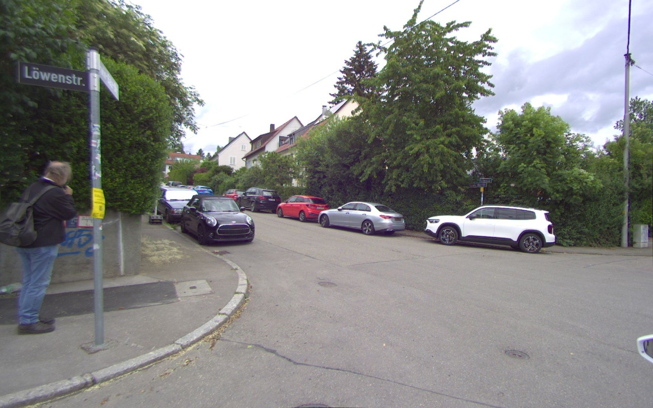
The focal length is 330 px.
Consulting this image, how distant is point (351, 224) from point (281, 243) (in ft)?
18.9

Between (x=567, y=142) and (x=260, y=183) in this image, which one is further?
(x=260, y=183)

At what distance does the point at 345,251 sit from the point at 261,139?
46.4 m

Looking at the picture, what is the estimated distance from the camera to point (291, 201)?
2005cm

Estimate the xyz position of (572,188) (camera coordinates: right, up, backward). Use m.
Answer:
(10.54, 0.75, -14.52)

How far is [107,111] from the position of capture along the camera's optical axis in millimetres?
5583

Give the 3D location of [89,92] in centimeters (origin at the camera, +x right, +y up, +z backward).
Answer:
(-247, 113, -345)

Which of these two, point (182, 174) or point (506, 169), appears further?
point (182, 174)

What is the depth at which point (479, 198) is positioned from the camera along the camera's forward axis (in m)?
16.2

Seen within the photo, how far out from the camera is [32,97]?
5.00 meters

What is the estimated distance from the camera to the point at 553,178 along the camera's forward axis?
15.1m

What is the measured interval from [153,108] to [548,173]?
16716 millimetres

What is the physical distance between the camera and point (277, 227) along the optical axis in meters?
14.7

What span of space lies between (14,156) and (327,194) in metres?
18.5

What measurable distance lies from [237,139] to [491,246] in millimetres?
61291

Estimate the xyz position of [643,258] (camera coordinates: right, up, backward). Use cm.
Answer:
(1093, -175, -1165)

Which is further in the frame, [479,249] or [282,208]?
[282,208]

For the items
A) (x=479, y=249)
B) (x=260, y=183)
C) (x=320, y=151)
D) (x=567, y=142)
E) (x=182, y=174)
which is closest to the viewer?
(x=479, y=249)

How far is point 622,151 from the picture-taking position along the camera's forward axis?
16.4 metres

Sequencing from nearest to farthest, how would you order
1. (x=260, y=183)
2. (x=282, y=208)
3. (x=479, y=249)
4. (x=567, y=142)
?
1. (x=479, y=249)
2. (x=567, y=142)
3. (x=282, y=208)
4. (x=260, y=183)

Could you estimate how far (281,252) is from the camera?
9.23 meters

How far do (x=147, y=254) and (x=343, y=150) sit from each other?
14.3 m

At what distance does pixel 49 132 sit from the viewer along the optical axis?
203 inches
